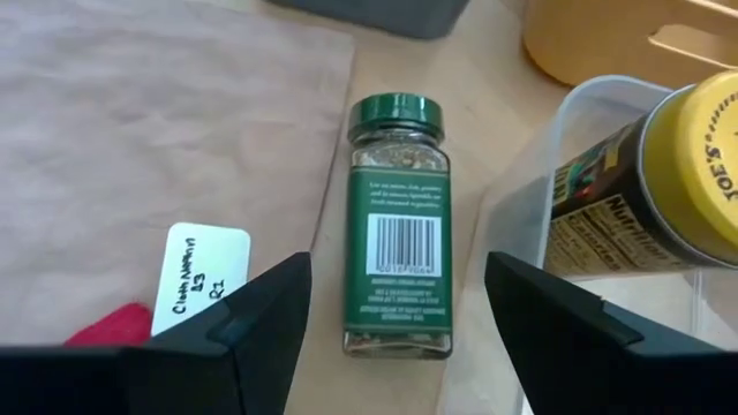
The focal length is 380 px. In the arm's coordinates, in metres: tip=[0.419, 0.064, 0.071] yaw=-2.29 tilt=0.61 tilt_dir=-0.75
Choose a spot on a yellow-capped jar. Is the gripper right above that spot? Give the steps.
Yellow-capped jar: at (657, 183)
Spot straight below the gripper: (394, 276)
Offset right in the picture ≈ 0.058 m
Offset up in the picture ≈ 0.017 m
Picture right, in the arm's axes = (cos(yaw), sin(yaw)) = (cos(-2.29), sin(-2.29)) = (-0.659, -0.752)
Picture up, in the arm's axes = (-sin(yaw), cos(yaw)) = (0.752, -0.659)
Move = offset right × picture right + offset up × picture up = 0.058 × (-0.659, -0.752) + 0.017 × (0.752, -0.659) = (-0.025, -0.055) m
Target = tip + move = (0.419, 0.064) + (-0.025, -0.055) = (0.394, 0.009) m
Distance to move = √((-0.025)² + (-0.055)²) = 0.060 m
Lined up (within 0.02 m)? 0.060 ≥ 0.02, so no
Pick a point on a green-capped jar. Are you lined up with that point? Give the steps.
Green-capped jar: at (396, 228)
Spot straight below the gripper: (394, 276)
Offset right in the picture ≈ 0.000 m
Offset up in the picture ≈ 0.018 m
Picture right, in the arm's axes = (cos(yaw), sin(yaw)) = (cos(-2.29), sin(-2.29)) = (-0.659, -0.752)
Picture up, in the arm's axes = (-sin(yaw), cos(yaw)) = (0.752, -0.659)
Move = offset right × picture right + offset up × picture up = 0.000 × (-0.659, -0.752) + 0.018 × (0.752, -0.659) = (0.014, -0.012) m
Target = tip + move = (0.419, 0.064) + (0.014, -0.012) = (0.433, 0.052) m
Distance to move = √(0.014² + (-0.012)²) = 0.018 m
Lined up (within 0.02 m)? 0.018 < 0.02, so yes
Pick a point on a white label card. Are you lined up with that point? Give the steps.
White label card: at (203, 277)
Spot straight below the gripper: (394, 276)
Offset right in the picture ≈ -0.083 m
Offset up in the picture ≈ 0.001 m
Picture right, in the arm's axes = (cos(yaw), sin(yaw)) = (cos(-2.29), sin(-2.29)) = (-0.659, -0.752)
Picture up, in the arm's axes = (-sin(yaw), cos(yaw)) = (0.752, -0.659)
Move = offset right × picture right + offset up × picture up = -0.083 × (-0.659, -0.752) + 0.001 × (0.752, -0.659) = (0.055, 0.062) m
Target = tip + move = (0.419, 0.064) + (0.055, 0.062) = (0.474, 0.126) m
Distance to move = √(0.055² + 0.062²) = 0.083 m
Lined up (within 0.02 m)? 0.083 ≥ 0.02, so no
